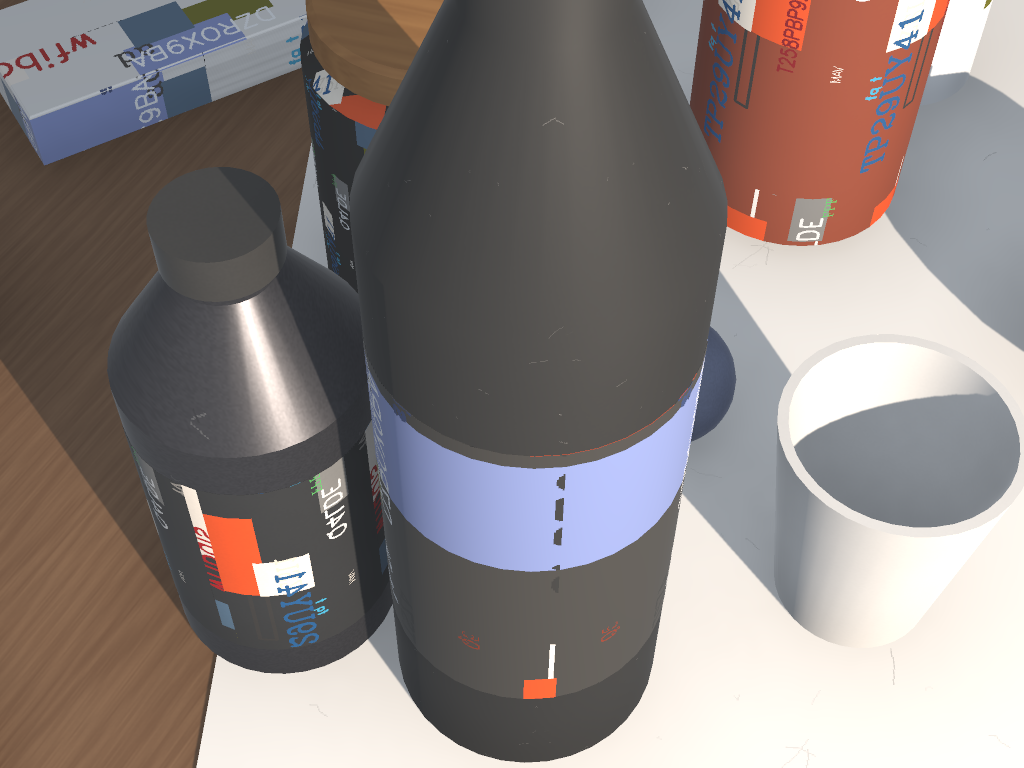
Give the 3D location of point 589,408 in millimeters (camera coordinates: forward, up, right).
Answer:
(300, -5, 15)

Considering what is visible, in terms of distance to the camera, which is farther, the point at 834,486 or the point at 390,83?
the point at 834,486

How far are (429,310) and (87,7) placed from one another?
1.210 ft

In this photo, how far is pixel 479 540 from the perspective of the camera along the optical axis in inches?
13.36

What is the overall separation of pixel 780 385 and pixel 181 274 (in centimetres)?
24.1

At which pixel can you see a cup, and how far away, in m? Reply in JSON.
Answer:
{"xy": [892, 466], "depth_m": 0.456}

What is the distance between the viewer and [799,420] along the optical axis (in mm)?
428

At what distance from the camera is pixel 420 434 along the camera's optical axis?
319mm

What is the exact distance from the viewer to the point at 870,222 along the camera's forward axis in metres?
0.55

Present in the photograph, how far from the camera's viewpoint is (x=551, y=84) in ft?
0.85

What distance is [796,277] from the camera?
0.54 meters

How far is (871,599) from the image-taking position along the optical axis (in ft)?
1.38

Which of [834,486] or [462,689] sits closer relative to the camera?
[462,689]

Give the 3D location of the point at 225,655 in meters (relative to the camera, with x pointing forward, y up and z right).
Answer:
(0.445, -0.080, -0.084)

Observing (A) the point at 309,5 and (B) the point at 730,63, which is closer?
(A) the point at 309,5

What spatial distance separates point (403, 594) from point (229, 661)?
0.08 m

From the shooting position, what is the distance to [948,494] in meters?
0.44

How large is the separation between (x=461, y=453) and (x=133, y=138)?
322 millimetres
